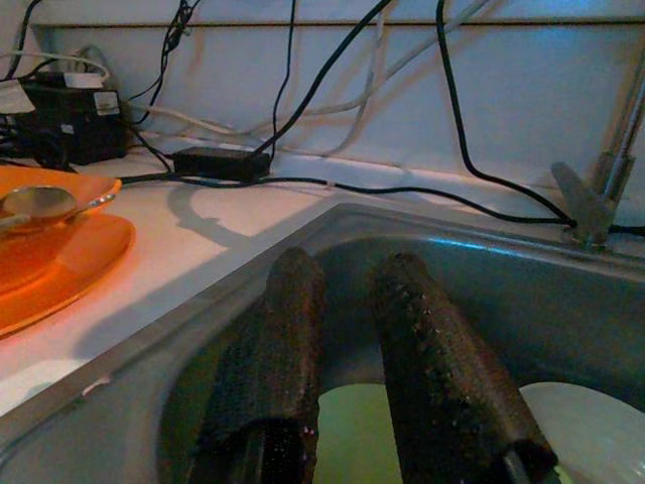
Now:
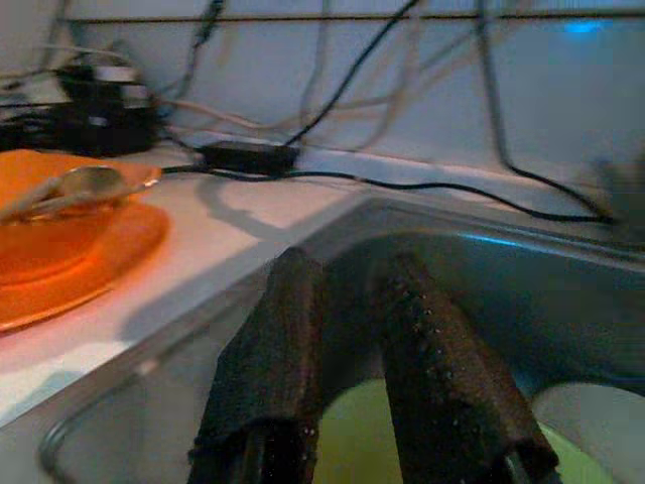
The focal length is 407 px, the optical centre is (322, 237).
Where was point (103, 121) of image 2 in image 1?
[71, 129]
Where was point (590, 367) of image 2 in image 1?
[555, 366]
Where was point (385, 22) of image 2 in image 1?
[351, 29]
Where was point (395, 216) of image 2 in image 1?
[364, 221]
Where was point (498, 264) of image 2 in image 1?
[465, 267]
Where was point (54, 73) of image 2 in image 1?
[21, 80]
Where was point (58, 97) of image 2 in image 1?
[25, 104]
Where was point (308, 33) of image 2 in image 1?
[277, 39]
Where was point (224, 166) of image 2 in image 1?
[195, 173]
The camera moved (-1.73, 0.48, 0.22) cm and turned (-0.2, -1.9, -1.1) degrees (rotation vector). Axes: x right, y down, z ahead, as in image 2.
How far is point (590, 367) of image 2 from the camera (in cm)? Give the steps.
In image 1: (555, 366)
Lens distortion: small
Without the rotation = (555, 366) rotated by (0.2, 1.9, 1.1) degrees = (570, 372)
Disparity in x = 570 - 590 = -20 px
Pixels from centre = 570 - 322 = 248 px
Depth = (focal length × move right - pixels from centre × move ahead) / disparity = (407 × (-1.73) - 248 × 0.22) / (-20) = (-704.11 - 54.56) / (-20) = -758.67 / (-20) = 37.9 cm
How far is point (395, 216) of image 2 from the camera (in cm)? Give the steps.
In image 1: (364, 221)
Lens distortion: small
Without the rotation = (364, 221) rotated by (0.2, 1.9, 1.1) degrees = (378, 220)
Disparity in x = 378 - 395 = -17 px
Pixels from centre = 378 - 322 = 56 px
Depth = (focal length × move right - pixels from centre × move ahead) / disparity = (407 × (-1.73) - 56 × 0.22) / (-17) = (-704.11 - 12.32) / (-17) = -716.43 / (-17) = 42.1 cm
